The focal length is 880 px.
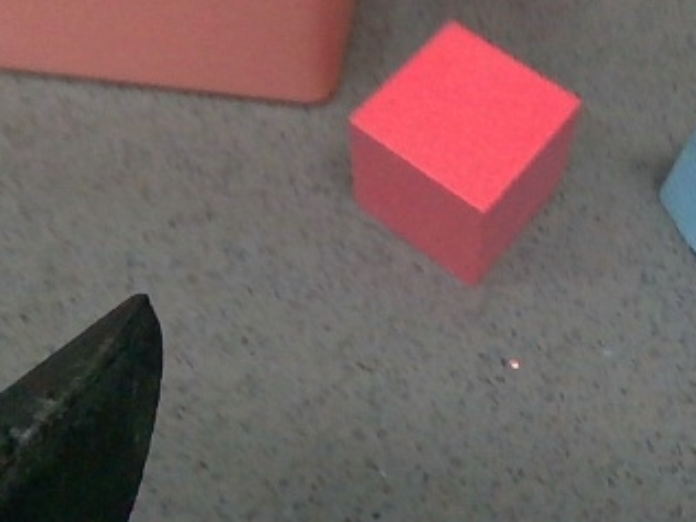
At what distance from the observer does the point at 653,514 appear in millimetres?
293

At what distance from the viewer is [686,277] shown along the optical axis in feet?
1.095

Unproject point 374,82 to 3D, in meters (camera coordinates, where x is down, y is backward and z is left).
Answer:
(-0.079, -0.382, -0.012)

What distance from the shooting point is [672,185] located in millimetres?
335

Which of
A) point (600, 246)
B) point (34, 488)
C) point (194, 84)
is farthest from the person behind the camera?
point (194, 84)

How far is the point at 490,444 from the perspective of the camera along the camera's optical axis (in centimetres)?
30.6

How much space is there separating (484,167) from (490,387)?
0.081m

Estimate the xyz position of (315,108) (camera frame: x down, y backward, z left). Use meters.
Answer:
(-0.066, -0.376, 0.014)

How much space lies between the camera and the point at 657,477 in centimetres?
29.9

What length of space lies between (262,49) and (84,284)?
0.110 meters

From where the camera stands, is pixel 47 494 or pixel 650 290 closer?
pixel 47 494

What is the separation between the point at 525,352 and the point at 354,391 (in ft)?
0.210

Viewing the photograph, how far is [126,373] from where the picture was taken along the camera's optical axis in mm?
94

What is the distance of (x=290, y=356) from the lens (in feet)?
1.059

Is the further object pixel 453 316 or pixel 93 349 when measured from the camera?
pixel 453 316

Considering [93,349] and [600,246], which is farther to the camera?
[600,246]

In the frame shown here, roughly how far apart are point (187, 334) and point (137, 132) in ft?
0.313

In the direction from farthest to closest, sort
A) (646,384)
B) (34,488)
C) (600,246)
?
(600,246), (646,384), (34,488)

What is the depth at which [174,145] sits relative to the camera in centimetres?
36.8

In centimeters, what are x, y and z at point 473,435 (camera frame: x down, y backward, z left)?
(6.0, -30.8, -4.4)

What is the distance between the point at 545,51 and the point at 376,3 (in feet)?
0.272

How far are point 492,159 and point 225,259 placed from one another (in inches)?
4.44

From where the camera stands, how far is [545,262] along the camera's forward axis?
33.8cm
